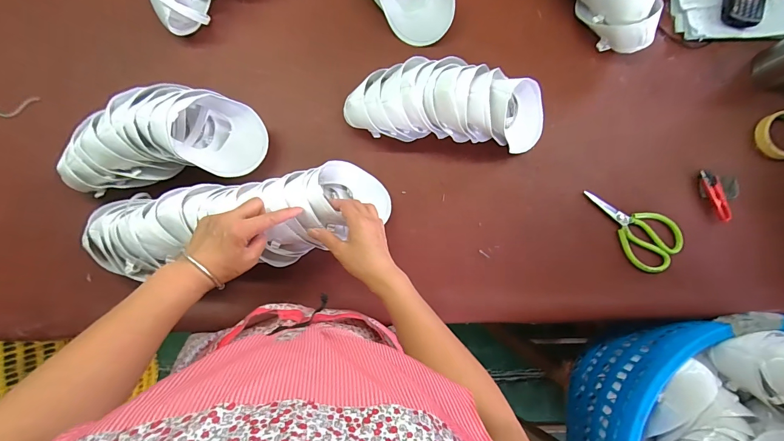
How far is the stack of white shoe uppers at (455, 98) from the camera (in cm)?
60.8
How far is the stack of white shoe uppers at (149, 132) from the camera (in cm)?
56.6
